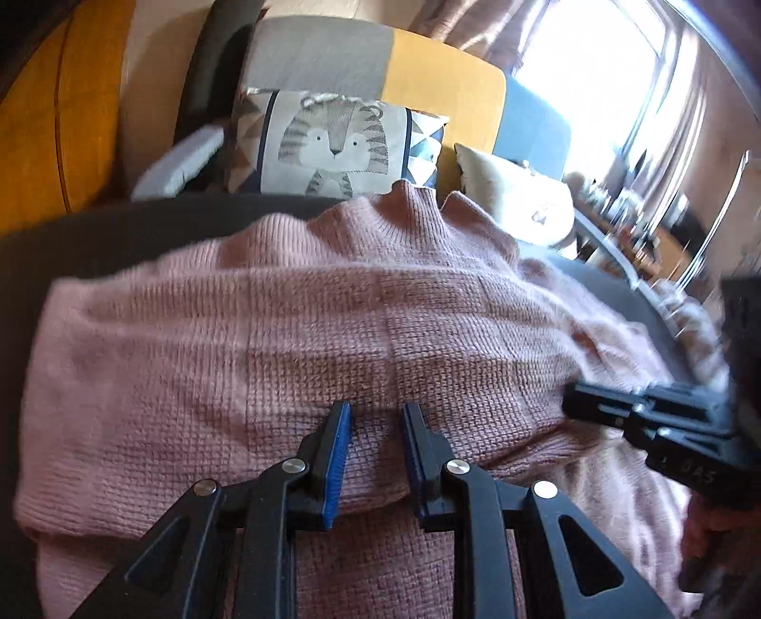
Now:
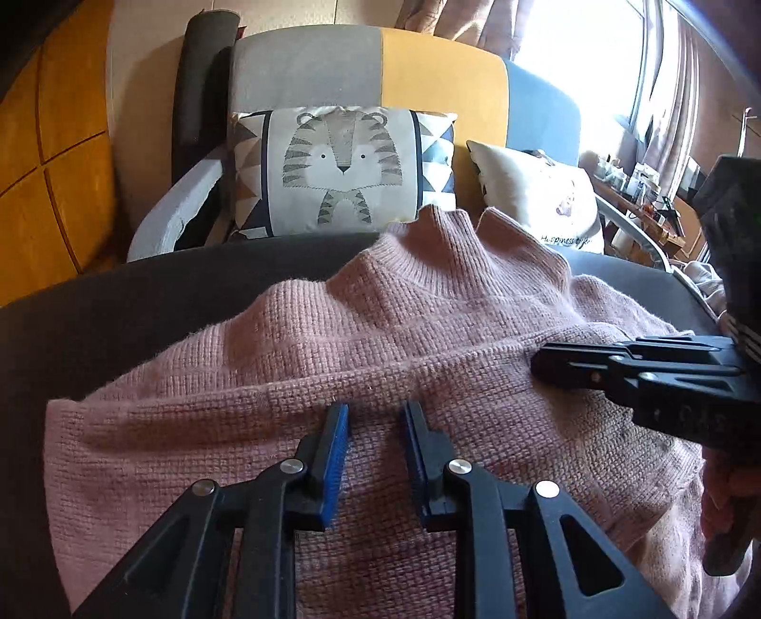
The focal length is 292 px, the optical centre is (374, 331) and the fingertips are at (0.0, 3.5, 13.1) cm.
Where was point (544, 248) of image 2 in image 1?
[498, 228]
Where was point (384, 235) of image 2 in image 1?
[360, 198]
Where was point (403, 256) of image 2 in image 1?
[371, 212]
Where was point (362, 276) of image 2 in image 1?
[337, 220]
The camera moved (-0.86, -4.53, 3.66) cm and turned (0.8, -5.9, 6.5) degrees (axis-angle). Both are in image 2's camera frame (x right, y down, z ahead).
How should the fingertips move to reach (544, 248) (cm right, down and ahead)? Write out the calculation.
Match in image 1: (498, 228)
Lens distortion: too large to triangulate
Estimated depth ≈ 22.0 cm
Right of the camera ≈ 15.1 cm
Down from the camera ≈ -7.3 cm
From the fingertips = (right, down, depth) − fingertips = (15.1, -7.3, 22.0) − (0.0, 3.5, 13.1) = (15.1, -10.8, 8.9) cm
Is that point where the fingertips would close? no
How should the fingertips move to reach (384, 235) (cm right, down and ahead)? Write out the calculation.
Match in image 1: (360, 198)
Lens distortion: too large to triangulate
Estimated depth ≈ 20.8 cm
Right of the camera ≈ 0.8 cm
Down from the camera ≈ -7.1 cm
From the fingertips = (right, down, depth) − fingertips = (0.8, -7.1, 20.8) − (0.0, 3.5, 13.1) = (0.8, -10.6, 7.7) cm
Is that point where the fingertips would close? no
